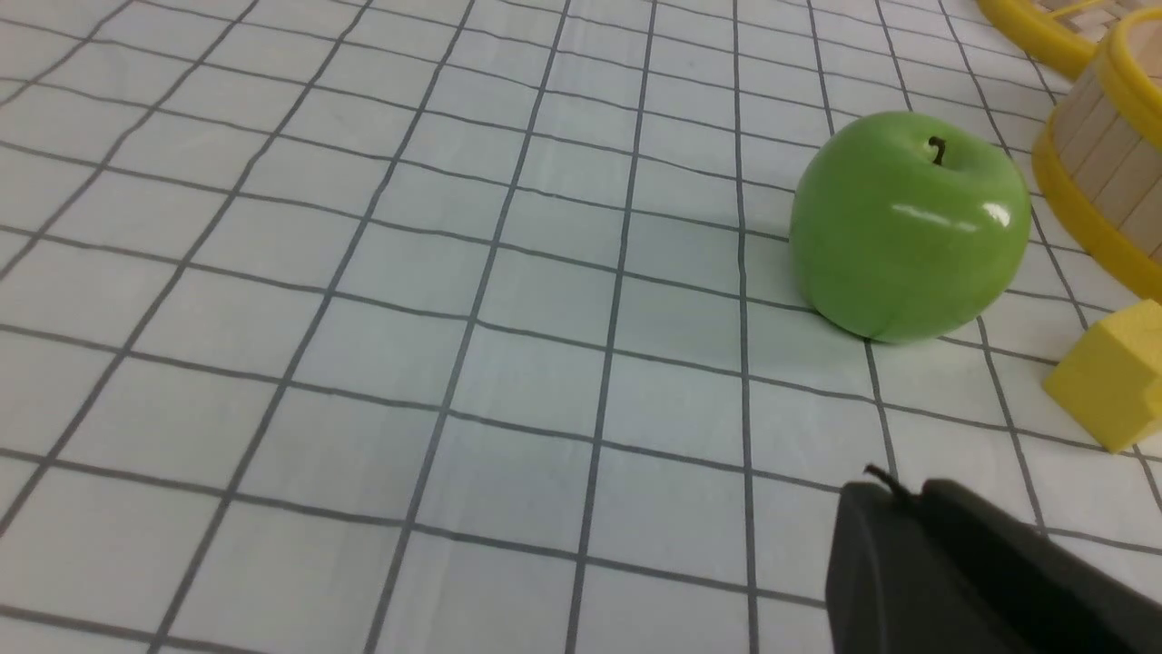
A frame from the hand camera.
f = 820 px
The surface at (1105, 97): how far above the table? It's 0.050 m up.
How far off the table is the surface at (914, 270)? It's 0.043 m up.
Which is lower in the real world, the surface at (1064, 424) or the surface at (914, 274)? The surface at (1064, 424) is lower.
